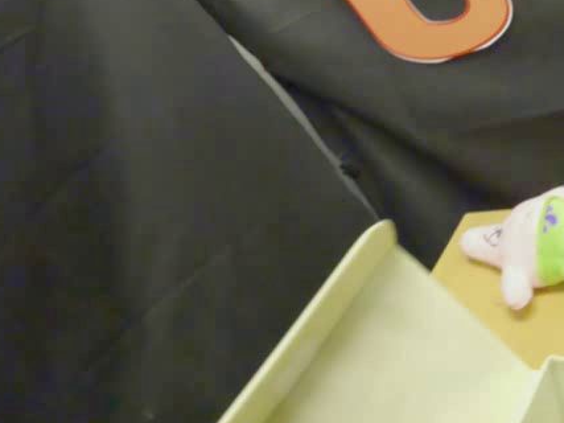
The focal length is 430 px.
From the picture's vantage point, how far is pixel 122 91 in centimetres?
81.4

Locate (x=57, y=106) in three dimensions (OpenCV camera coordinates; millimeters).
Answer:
(-466, -271, 776)

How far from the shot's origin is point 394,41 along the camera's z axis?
0.684m

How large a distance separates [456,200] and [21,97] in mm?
955

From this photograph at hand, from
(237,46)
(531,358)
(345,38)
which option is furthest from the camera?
(237,46)

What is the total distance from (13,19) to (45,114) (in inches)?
12.48

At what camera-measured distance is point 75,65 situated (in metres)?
0.781

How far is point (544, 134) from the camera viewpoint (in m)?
0.619

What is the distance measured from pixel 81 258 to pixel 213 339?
358 mm

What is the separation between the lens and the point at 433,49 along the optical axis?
0.651m

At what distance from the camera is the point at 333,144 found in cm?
95.1

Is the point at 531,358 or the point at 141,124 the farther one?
the point at 141,124

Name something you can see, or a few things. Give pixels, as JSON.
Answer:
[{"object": "pale lid", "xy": [365, 395]}]

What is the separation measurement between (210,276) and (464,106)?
64.4cm

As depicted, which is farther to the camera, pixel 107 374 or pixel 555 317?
pixel 107 374

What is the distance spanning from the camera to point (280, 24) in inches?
30.78

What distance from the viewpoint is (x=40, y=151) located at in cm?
77.1

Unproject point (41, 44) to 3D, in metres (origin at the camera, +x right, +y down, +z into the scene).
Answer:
(-0.526, -0.448, 0.753)
